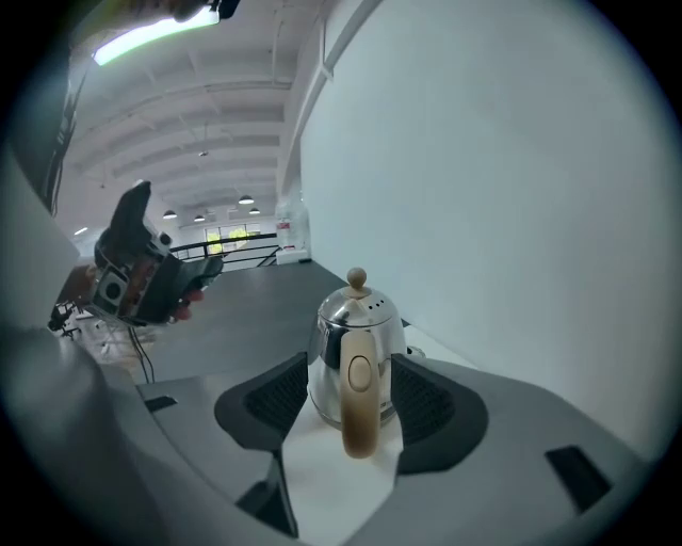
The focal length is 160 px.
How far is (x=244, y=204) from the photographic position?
15.067 feet

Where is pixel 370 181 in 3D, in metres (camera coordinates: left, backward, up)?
(-0.096, -0.511, 0.324)

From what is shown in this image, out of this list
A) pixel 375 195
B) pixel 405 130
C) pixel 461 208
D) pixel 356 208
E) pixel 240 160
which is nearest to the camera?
pixel 461 208

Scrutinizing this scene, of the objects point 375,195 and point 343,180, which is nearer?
point 375,195

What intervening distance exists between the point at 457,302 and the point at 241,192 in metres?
6.109

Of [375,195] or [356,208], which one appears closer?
[375,195]

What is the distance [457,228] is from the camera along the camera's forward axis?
0.893 feet

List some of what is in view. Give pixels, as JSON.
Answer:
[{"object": "handle", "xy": [360, 403]}]

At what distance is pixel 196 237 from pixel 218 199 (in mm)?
1433

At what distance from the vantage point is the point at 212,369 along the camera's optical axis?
276 mm

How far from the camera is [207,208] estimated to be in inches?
160.53

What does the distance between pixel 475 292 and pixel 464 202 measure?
0.571ft

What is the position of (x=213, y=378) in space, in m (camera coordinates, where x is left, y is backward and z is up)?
(0.278, -0.254, -0.223)

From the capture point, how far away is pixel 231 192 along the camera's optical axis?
4287 mm

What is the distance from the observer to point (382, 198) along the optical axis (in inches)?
18.64

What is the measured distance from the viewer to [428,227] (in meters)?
0.337

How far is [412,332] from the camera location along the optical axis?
39.7 centimetres

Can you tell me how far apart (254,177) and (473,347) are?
6130 millimetres
